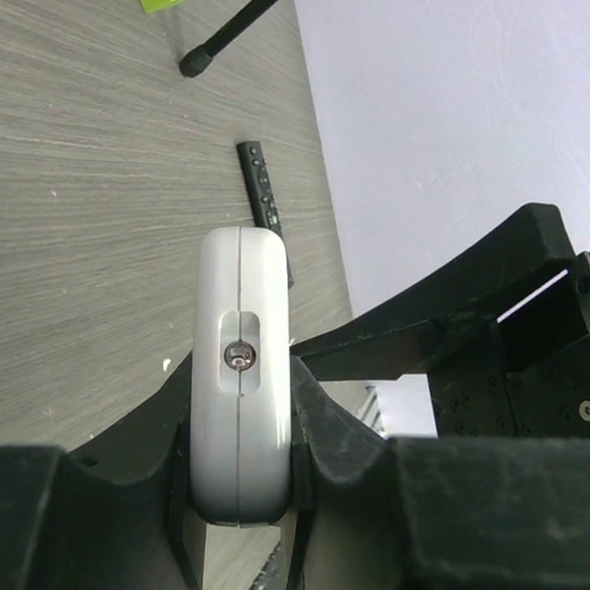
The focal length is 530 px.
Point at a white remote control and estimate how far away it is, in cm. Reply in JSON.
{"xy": [241, 289], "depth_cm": 9.3}
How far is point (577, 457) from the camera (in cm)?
3.4
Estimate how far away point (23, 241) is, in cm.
25.9
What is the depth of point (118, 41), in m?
0.358
